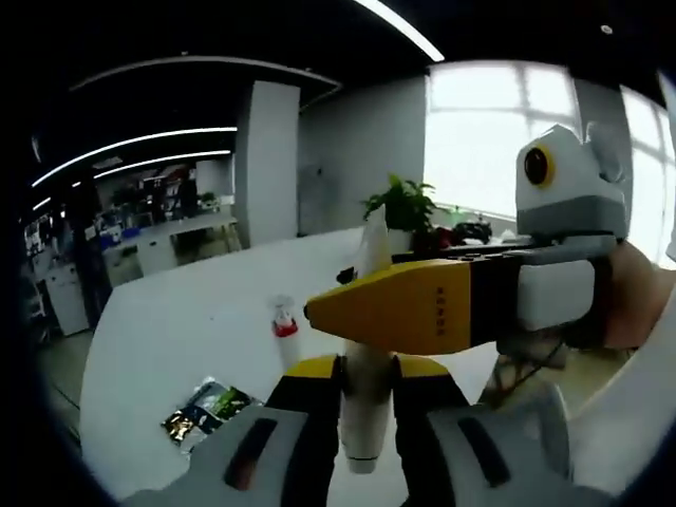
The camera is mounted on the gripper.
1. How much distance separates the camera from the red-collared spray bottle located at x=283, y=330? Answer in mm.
306 mm.
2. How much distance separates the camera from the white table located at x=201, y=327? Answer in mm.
455 mm.
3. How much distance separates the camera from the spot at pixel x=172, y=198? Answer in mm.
2857 mm.
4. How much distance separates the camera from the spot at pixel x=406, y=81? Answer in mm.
1988 mm.
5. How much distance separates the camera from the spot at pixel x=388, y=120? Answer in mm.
2292 mm.
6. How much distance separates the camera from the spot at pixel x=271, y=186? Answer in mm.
2538 mm.
